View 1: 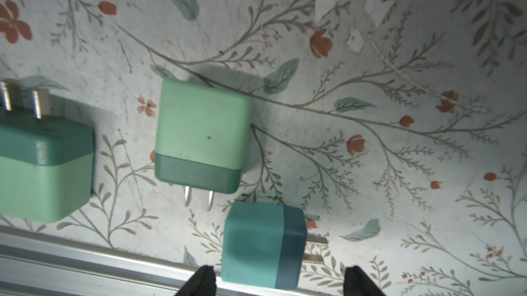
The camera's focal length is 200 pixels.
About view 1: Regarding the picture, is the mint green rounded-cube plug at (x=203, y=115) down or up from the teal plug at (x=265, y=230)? up
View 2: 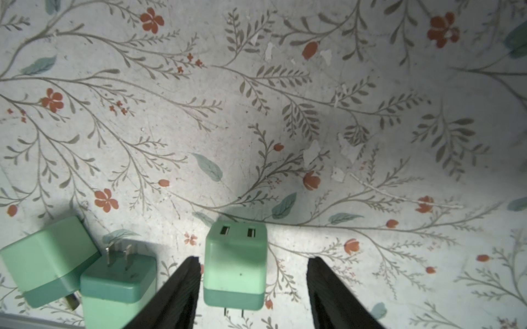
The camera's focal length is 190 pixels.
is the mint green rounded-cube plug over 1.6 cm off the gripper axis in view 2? yes
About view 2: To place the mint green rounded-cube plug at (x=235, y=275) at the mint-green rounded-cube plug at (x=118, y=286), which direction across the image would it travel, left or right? left
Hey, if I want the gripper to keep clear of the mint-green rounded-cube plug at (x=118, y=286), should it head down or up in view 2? up
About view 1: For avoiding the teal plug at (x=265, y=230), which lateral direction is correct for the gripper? right
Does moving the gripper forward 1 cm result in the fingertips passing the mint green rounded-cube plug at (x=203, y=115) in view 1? no
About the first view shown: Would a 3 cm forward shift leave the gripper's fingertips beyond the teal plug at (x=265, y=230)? yes
